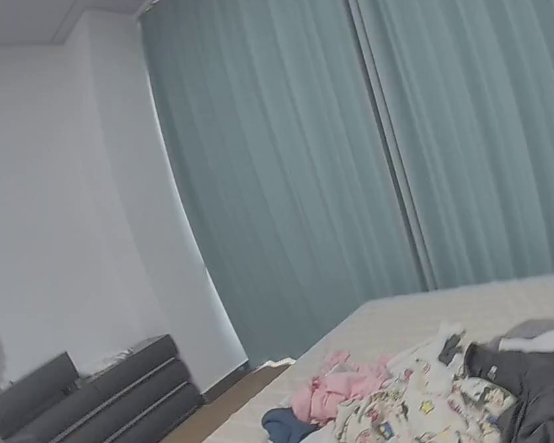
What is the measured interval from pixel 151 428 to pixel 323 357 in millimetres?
1487

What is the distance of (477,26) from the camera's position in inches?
52.71

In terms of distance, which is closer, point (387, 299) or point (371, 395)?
point (371, 395)

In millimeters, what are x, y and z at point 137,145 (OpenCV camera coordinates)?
(-983, -549, 2577)

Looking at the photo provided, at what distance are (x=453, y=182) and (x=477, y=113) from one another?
33.5 cm

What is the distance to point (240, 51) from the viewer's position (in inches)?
85.96

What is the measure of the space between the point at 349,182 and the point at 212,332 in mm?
1487

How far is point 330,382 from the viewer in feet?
2.07

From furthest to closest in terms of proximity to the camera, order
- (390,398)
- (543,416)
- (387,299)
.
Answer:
(387,299), (390,398), (543,416)

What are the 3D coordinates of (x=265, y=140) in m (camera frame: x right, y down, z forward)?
(-0.079, -0.470, 2.146)

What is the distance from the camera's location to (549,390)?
33.9cm

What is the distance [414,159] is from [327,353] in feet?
3.29

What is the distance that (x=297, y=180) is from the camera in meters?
2.04

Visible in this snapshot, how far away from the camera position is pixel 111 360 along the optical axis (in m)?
2.07

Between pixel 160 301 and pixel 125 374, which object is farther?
pixel 160 301

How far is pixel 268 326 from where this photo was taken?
2.41m

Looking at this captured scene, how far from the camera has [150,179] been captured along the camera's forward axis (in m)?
2.58

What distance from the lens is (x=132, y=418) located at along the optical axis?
1.90m

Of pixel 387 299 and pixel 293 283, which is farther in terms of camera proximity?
pixel 293 283

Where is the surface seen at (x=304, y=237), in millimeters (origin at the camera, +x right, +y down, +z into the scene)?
(158, 91, 2078)

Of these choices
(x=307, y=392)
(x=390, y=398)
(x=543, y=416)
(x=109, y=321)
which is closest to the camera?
(x=543, y=416)

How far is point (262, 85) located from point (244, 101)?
162 millimetres

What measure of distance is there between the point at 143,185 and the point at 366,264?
1.63 metres
